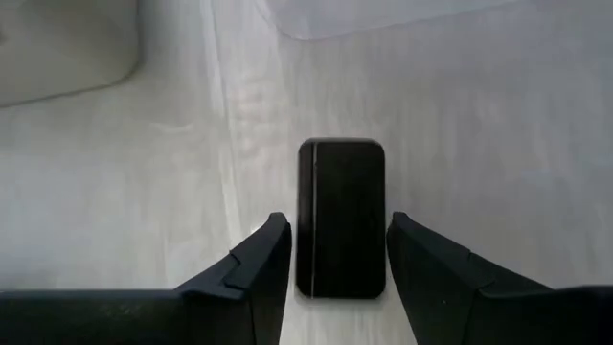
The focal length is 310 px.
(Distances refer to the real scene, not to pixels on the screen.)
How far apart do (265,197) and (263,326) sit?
0.131 metres

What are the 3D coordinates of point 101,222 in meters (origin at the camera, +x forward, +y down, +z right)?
(0.208, 0.031, -0.141)

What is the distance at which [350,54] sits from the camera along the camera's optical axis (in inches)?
8.04

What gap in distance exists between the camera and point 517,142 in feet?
0.611

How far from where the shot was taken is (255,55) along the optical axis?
0.211m

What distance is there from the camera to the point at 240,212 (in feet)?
0.658

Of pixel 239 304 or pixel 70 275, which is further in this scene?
pixel 70 275

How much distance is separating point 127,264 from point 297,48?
182 millimetres

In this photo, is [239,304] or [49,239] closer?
[239,304]

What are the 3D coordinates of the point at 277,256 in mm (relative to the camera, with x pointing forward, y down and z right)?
(80, 21, -8)

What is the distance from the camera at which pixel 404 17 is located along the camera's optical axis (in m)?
0.207

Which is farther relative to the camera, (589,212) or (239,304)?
(589,212)

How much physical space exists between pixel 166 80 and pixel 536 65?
0.827ft

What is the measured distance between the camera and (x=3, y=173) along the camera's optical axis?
0.217 meters

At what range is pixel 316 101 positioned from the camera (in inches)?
7.88

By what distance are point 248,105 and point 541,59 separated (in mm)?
191

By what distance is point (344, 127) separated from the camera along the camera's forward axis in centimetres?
19.5

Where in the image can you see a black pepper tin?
(341,216)
